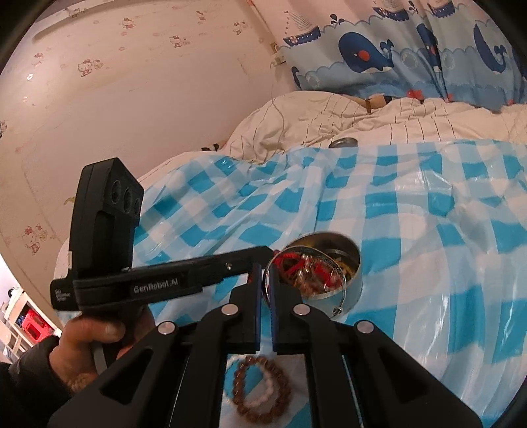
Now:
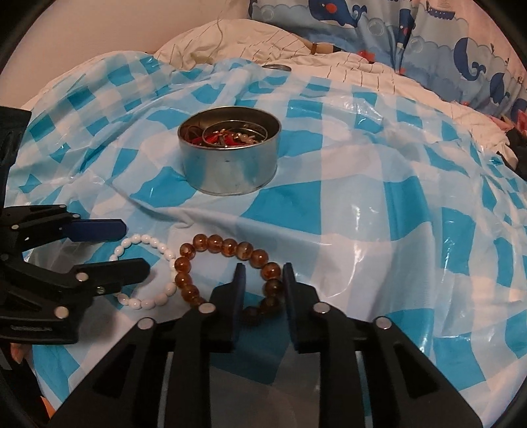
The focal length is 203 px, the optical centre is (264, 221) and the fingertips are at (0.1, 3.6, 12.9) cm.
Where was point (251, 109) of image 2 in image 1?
[334, 234]
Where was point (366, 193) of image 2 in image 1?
[433, 312]
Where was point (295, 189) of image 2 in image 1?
[377, 314]
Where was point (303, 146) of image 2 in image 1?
[384, 257]
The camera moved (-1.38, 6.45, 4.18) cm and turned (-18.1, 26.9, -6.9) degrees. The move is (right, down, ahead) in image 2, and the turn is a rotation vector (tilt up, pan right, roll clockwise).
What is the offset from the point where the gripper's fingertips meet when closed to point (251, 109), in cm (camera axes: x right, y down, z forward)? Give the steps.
Match in image 1: (334, 234)
Lens distortion: too large to triangulate
Depth ≈ 19.8 cm
Right of the camera ≈ -1.5 cm
Down from the camera ≈ -12.2 cm
From the fingertips = (right, down, depth) − fingertips = (-1.5, -12.2, 19.8) − (0.1, 3.6, 12.9) = (-1.6, -15.8, 6.9) cm
Is that point where the fingertips would close? no
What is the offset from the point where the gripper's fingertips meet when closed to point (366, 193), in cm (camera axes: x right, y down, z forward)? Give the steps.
Match in image 1: (433, 312)
Lens distortion: too large to triangulate
Depth ≈ 14.1 cm
Right of the camera ≈ 7.8 cm
Down from the camera ≈ -2.1 cm
From the fingertips = (right, down, depth) − fingertips = (7.8, -2.1, 14.1) − (0.1, 3.6, 12.9) = (7.7, -5.7, 1.2) cm
Is that point where the fingertips would close? no
